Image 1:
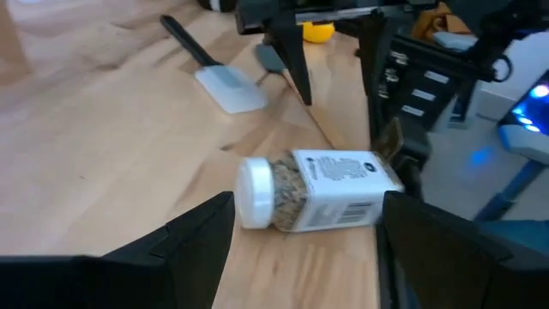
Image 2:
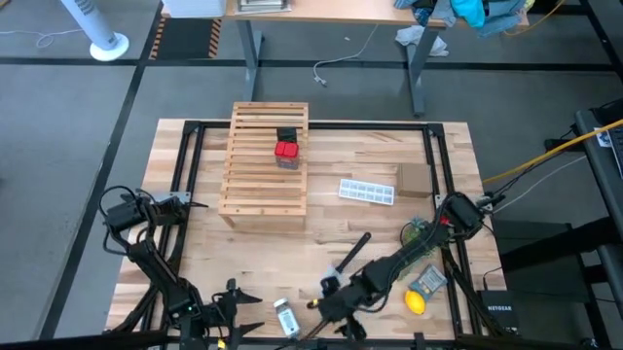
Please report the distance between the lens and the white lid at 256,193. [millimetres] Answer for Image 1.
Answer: 160 millimeters
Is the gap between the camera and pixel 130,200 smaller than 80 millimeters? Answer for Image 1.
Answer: no
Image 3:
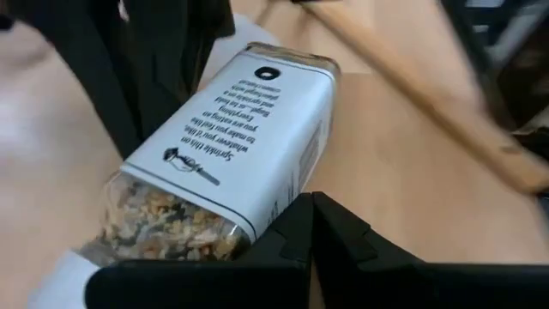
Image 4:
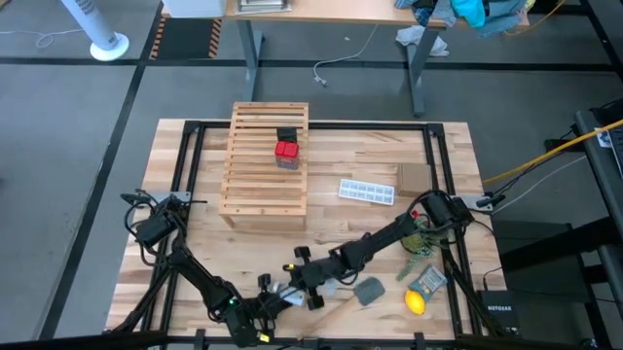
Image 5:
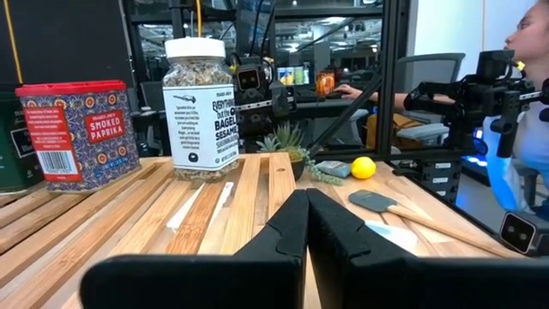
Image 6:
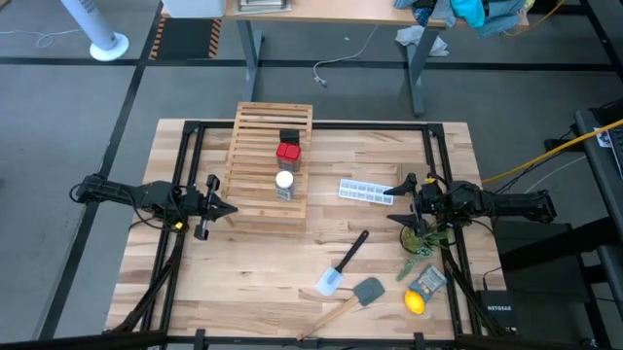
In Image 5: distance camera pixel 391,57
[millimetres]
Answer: 689 millimeters
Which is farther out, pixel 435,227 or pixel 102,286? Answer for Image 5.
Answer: pixel 435,227
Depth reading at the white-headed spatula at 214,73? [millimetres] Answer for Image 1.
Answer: 307 millimeters
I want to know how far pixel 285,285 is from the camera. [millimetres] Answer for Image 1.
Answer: 161 millimeters
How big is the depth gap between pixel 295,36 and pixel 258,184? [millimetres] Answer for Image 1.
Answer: 78 millimeters
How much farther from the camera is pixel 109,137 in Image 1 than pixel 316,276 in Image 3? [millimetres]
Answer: 125 millimeters
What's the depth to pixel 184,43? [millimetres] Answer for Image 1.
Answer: 355 millimeters
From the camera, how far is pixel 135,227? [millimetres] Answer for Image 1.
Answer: 165 millimeters
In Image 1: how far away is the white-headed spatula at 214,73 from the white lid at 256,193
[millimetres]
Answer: 194 millimeters
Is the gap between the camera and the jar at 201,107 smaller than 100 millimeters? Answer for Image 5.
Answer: no
